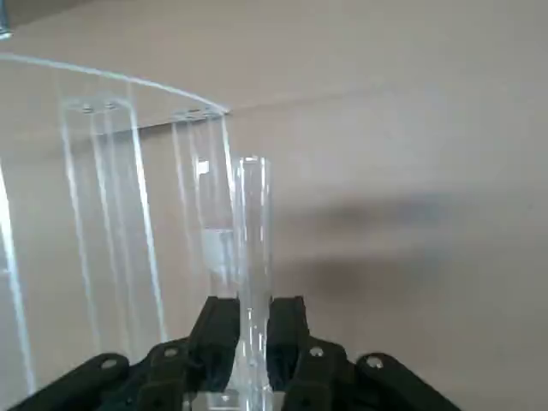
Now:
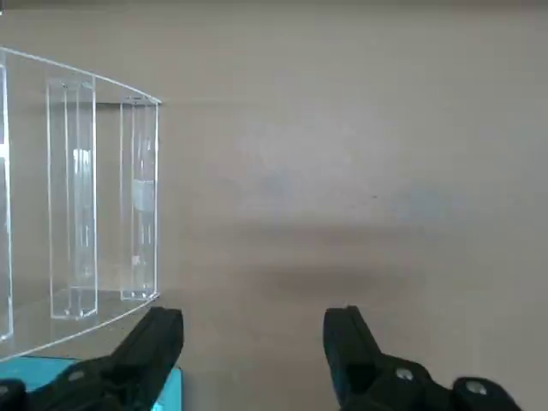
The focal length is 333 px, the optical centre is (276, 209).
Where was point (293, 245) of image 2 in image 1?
[467, 301]
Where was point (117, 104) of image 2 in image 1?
[168, 125]
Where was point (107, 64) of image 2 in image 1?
[146, 70]
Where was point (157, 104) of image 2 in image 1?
[224, 115]
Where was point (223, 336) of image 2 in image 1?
out of view
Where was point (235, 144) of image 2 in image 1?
[351, 153]
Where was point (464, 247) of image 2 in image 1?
out of view
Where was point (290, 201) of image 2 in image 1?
[454, 232]
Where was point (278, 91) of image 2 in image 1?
[412, 57]
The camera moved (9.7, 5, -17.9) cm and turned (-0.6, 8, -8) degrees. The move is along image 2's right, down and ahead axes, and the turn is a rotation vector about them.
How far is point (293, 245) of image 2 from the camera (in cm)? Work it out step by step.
Match in image 1: (467, 301)
Lens distortion: small
Corrected for the turn = (467, 301) rotated by (0.6, -8, 8) degrees = (396, 312)
Shift in x = 396 - 293 = 103 px
Pixels from centre = 396 - 276 = 120 px
Depth = (focal length * move right - pixels from centre * move ahead) / shift = (333 * 9.7 - 120 * (-17.9)) / 103 = (3230.1 - (-2148)) / 103 = 5378.1 / 103 = 52.2 cm
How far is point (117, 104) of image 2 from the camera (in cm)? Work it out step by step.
Match in image 1: (168, 125)
Lens distortion: small
Corrected for the turn = (168, 125) rotated by (0.6, -8, 8) degrees = (128, 98)
Shift in x = 128 - 117 = 11 px
Pixels from centre = 128 - 276 = -148 px
Depth = (focal length * move right - pixels from centre * move ahead) / shift = (333 * 9.7 - (-148) * (-17.9)) / 11 = (3230.1 - 2649.2) / 11 = 580.9 / 11 = 52.8 cm
